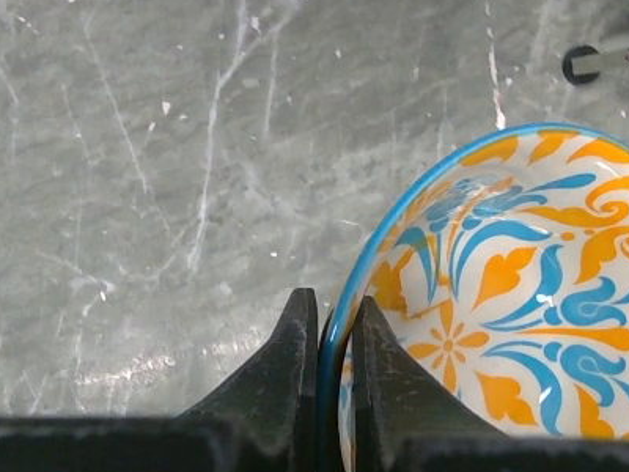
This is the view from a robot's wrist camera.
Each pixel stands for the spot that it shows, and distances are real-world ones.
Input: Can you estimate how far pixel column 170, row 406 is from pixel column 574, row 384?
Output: ~258 mm
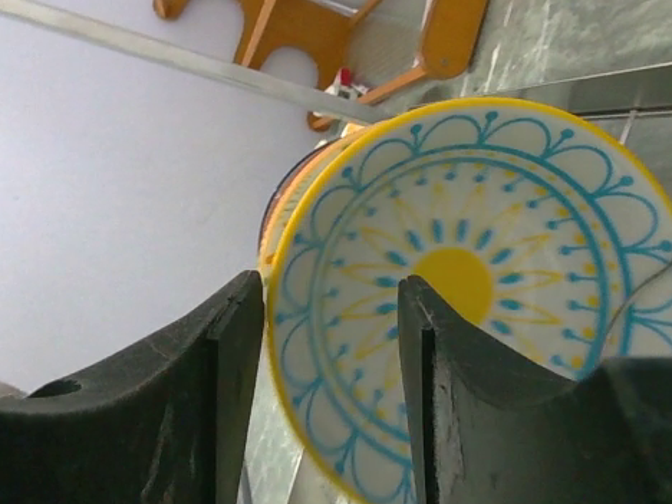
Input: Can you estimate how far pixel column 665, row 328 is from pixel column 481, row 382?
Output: ~120 mm
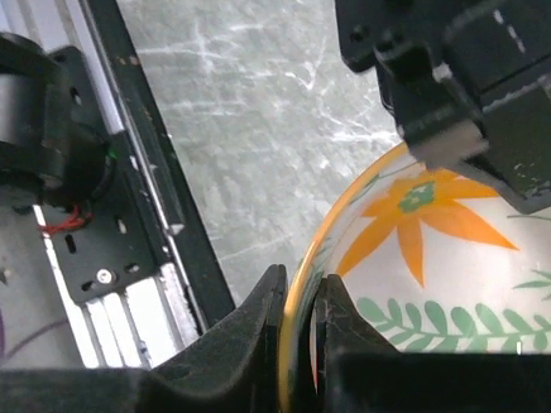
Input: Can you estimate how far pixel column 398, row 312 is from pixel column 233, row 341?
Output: ~94 mm
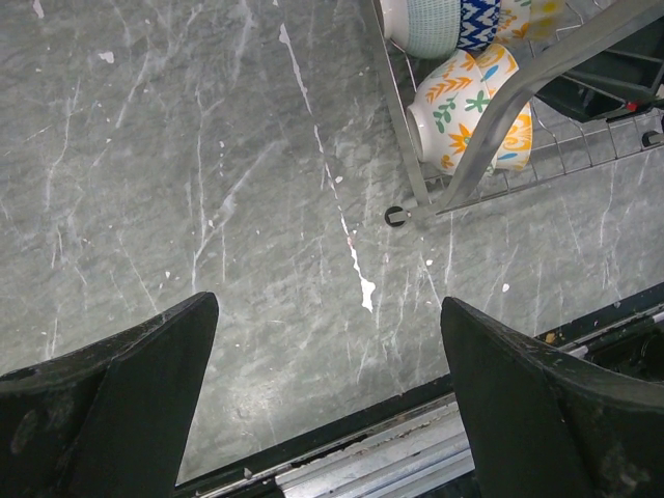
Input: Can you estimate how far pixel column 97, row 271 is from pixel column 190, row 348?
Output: ~332 mm
